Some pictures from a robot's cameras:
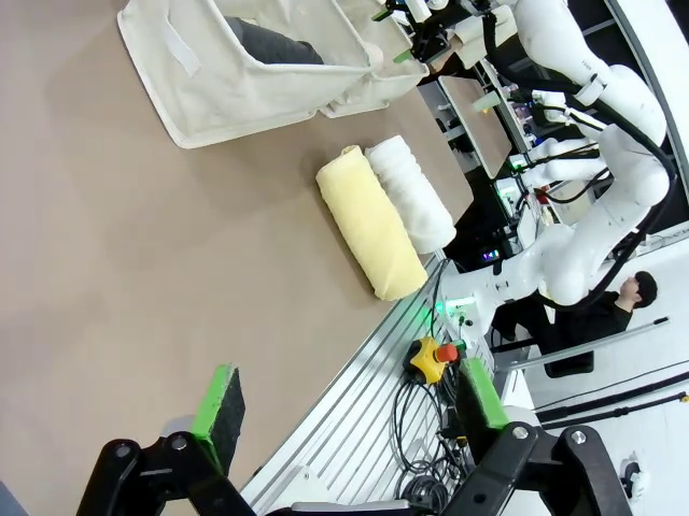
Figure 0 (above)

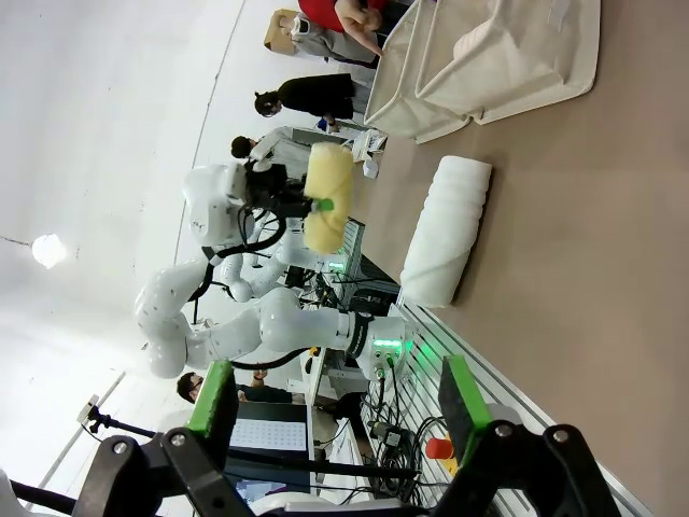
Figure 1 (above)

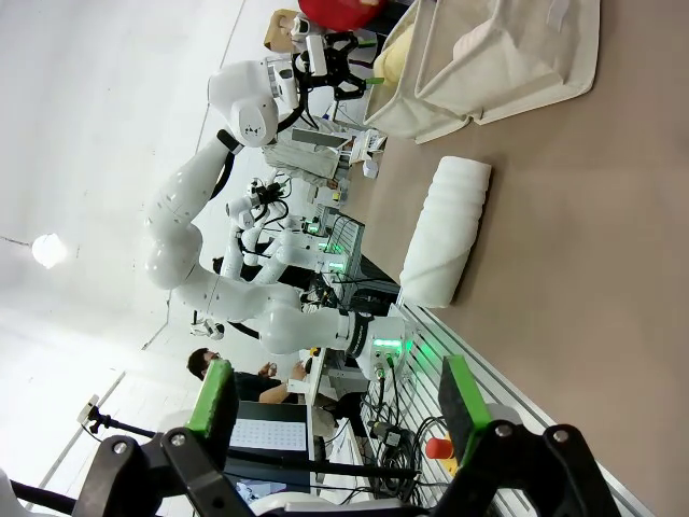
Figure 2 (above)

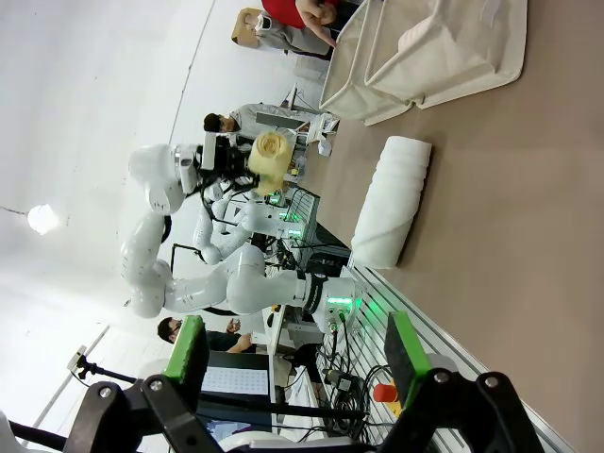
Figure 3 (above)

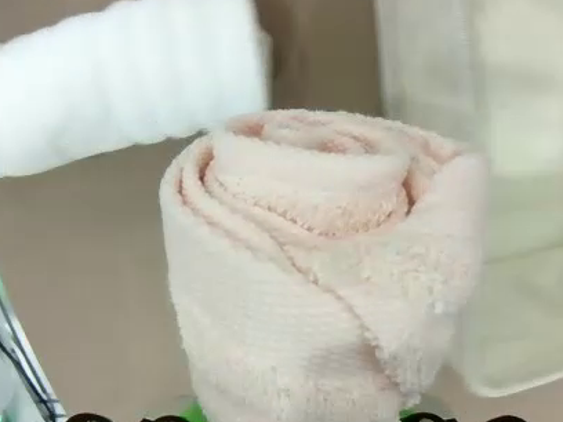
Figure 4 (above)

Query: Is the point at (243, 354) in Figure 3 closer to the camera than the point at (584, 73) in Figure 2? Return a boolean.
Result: False
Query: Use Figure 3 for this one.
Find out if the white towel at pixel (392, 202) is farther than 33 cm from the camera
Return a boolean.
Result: True
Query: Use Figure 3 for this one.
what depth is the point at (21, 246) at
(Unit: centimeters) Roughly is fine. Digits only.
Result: 430
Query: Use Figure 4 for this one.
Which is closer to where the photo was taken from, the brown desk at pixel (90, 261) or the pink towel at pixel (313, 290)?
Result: pink towel
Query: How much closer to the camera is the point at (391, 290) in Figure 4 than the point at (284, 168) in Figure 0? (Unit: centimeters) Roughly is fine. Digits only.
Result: 42
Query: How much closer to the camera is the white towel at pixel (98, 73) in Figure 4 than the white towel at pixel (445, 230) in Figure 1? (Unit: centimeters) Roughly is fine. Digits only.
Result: 27
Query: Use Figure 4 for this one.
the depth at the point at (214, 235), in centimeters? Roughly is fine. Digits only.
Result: 8
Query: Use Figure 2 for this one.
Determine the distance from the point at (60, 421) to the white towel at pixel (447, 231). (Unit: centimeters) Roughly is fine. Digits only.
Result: 386
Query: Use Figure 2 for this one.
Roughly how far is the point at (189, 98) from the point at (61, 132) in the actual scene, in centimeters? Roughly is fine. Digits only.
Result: 196
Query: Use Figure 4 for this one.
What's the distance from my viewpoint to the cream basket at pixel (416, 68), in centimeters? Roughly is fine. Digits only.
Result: 26
